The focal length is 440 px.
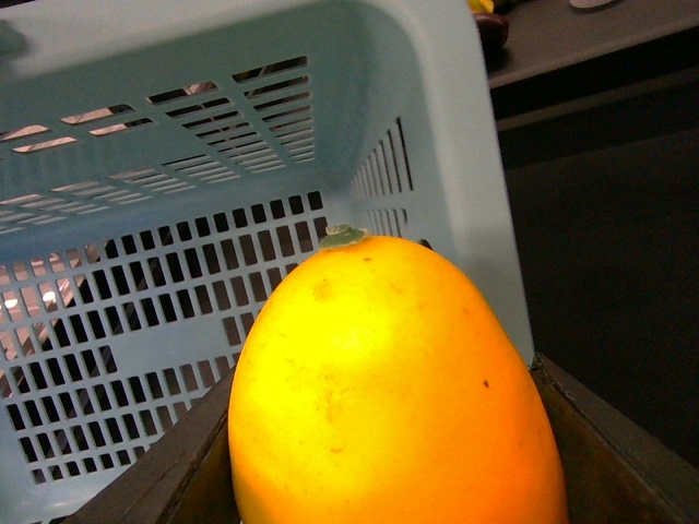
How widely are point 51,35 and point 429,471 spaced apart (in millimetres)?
122

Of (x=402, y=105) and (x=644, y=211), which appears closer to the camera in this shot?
(x=402, y=105)

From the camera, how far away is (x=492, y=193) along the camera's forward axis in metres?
0.113

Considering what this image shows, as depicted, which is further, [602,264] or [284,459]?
[602,264]

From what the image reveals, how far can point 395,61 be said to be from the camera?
120 mm

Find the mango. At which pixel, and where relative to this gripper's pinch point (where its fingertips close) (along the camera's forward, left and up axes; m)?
[393,394], offset (-0.036, 0.001, 0.004)

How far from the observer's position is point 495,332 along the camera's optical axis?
74 mm

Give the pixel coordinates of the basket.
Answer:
(220,131)

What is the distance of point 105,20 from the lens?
0.099 m

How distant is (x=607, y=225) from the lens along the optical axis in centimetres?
48.5

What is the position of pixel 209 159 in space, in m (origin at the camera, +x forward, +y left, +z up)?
(0.216, 0.070, 0.054)

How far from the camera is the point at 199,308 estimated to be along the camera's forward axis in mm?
316

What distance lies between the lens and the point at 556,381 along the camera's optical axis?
0.082 metres

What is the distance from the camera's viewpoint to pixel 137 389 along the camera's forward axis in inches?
12.59

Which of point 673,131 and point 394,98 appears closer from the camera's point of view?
point 394,98

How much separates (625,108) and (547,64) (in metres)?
0.134

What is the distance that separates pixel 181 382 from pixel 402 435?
0.292m

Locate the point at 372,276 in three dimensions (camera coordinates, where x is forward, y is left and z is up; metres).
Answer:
(0.072, -0.004, -0.002)
